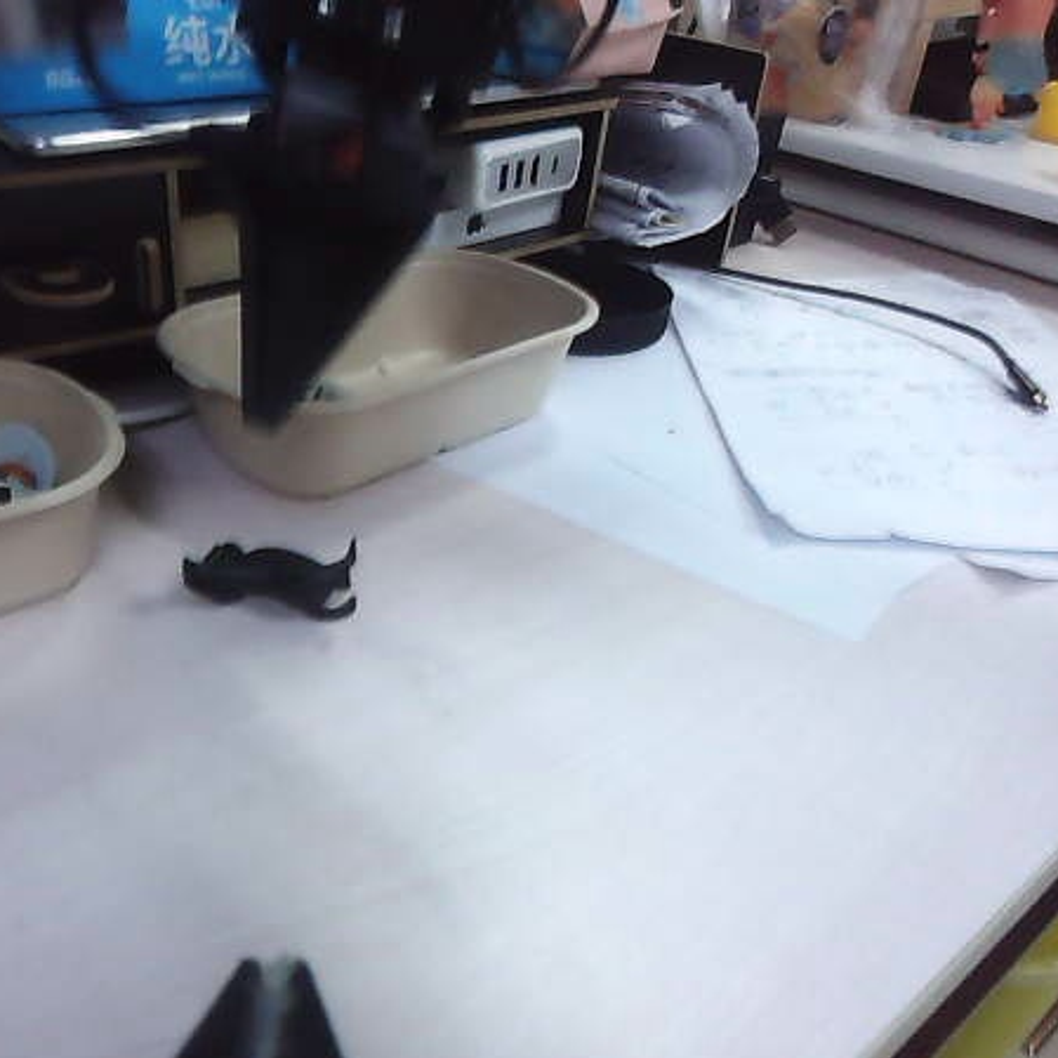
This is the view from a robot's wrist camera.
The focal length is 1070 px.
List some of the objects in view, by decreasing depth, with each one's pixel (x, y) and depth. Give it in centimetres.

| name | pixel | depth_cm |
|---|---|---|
| black tape roll | [635, 305] | 55.7 |
| beige plastic bin | [463, 347] | 52.0 |
| white paper sheet | [627, 451] | 45.6 |
| toy figurine | [229, 573] | 35.2 |

